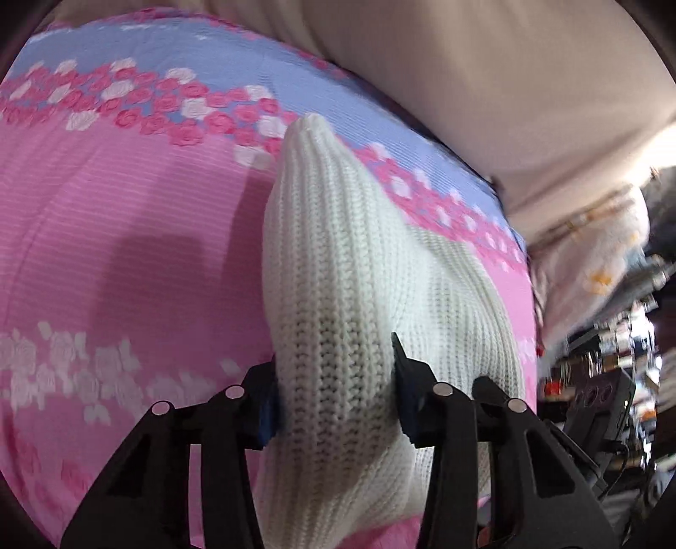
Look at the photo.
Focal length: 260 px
Estimate how far from the lens pixel x=139, y=314 is. Reply in plain English.
13.3 cm or so.

Of pixel x=140, y=389 and pixel x=336, y=370, which has the smaller depth? Reply in plain English.
That's pixel x=336, y=370.

Judging by depth only, is pixel x=258, y=384 nearer to the viewer than pixel x=274, y=152? Reply YES or NO.
YES.

Give the depth of pixel x=141, y=186 relative to the camera. Reply in plain English.
Pixel x=141, y=186 sits about 15.1 cm away.

Where along the depth axis is pixel x=327, y=362, counting from the camera? Reply in plain English.
I'd say 9.0 cm.

